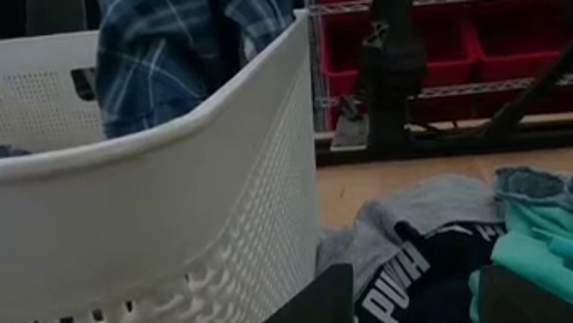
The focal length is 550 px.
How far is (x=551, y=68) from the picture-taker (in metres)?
0.688

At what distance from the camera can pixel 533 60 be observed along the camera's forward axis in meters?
1.923

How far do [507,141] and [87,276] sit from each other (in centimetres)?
69.5

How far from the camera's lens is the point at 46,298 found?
0.105m

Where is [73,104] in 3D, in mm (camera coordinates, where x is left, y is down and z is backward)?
(160, -43, -452)

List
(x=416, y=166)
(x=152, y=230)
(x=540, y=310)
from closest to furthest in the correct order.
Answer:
(x=540, y=310)
(x=152, y=230)
(x=416, y=166)

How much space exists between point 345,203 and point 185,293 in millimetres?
511

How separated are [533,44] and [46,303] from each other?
219.2 centimetres

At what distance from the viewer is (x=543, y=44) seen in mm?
1992

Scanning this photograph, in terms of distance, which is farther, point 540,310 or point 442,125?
point 442,125

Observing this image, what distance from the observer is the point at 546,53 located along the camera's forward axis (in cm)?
193.6

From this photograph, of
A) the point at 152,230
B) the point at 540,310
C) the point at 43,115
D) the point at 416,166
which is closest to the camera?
the point at 540,310

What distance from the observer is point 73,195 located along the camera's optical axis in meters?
0.098

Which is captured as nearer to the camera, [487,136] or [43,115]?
[43,115]

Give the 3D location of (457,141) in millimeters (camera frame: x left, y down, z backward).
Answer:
(-233, -28, -724)

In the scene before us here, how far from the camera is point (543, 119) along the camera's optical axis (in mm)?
775

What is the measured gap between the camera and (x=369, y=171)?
701mm

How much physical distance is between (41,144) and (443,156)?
18.89 inches

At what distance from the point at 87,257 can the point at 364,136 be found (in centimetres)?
69.8

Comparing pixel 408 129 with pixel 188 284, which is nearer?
pixel 188 284

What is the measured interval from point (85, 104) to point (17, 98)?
0.049 m

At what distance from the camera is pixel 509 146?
2.324ft

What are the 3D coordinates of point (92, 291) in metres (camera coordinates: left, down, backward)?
(0.035, 0.024, -0.105)
